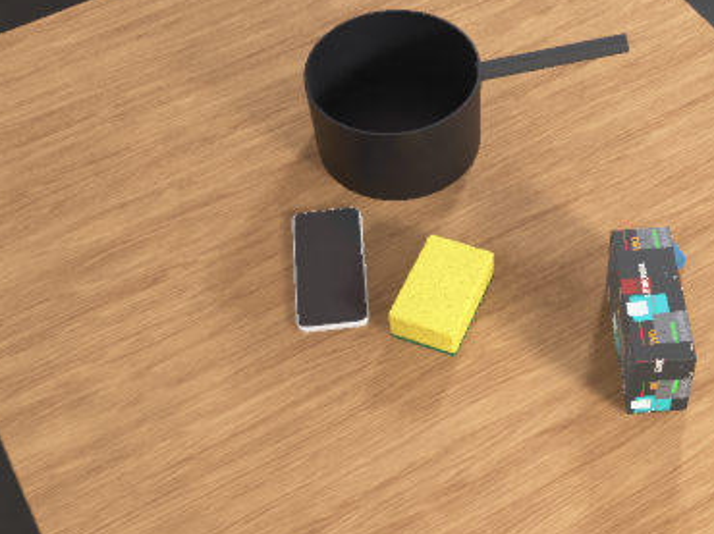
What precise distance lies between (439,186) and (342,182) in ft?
0.367

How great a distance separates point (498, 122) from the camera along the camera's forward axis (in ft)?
5.071

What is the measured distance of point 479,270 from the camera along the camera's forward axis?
4.485 feet

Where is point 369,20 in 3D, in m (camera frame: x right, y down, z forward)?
(0.014, -0.290, 1.517)

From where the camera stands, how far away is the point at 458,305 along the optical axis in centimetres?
134.3

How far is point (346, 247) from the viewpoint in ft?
4.736

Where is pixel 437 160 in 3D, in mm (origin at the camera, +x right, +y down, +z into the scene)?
(89, -118, 1445)

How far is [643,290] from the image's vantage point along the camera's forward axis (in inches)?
49.77

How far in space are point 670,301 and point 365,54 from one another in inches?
20.23

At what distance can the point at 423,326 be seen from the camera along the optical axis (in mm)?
1334

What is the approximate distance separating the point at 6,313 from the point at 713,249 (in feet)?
2.525

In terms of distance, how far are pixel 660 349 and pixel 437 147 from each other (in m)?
0.357

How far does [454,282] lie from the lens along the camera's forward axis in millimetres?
1361

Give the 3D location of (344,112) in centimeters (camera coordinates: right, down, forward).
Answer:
(-1.5, -18.7, 157.2)

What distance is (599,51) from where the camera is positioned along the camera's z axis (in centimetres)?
141.6

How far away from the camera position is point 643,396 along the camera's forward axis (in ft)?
4.152
